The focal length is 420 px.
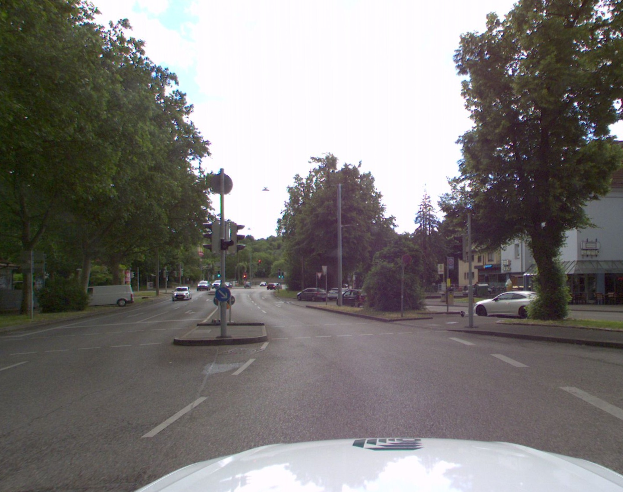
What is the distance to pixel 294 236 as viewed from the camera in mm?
68233

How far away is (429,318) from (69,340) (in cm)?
1330

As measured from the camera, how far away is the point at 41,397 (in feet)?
21.6

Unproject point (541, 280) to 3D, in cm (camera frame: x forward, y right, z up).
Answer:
(1479, 887, -128)

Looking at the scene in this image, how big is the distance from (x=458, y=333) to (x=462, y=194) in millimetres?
5857

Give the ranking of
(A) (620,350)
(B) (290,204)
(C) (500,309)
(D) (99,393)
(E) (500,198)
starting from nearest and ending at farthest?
(D) (99,393) < (A) (620,350) < (E) (500,198) < (C) (500,309) < (B) (290,204)

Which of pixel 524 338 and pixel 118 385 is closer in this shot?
pixel 118 385

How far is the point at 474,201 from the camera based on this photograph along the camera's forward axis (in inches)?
570

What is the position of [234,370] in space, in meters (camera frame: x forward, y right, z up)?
(7.97, -1.35, -2.29)

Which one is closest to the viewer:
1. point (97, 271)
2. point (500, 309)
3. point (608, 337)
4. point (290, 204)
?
point (608, 337)

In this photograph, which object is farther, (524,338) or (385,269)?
(385,269)

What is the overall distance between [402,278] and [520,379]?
15376 mm

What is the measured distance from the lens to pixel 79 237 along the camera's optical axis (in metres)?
35.4

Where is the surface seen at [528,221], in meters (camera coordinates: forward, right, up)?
(14.31, 7.99, 0.90)

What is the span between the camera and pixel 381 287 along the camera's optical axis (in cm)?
2222

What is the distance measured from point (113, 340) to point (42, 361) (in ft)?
11.8

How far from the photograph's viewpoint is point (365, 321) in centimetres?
1893

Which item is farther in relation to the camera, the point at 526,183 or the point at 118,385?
the point at 526,183

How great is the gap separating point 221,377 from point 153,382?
1034 mm

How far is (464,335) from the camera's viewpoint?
12.1 metres

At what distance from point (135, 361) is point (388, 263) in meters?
14.5

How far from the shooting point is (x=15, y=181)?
83.3 feet

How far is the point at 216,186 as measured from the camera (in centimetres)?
1242
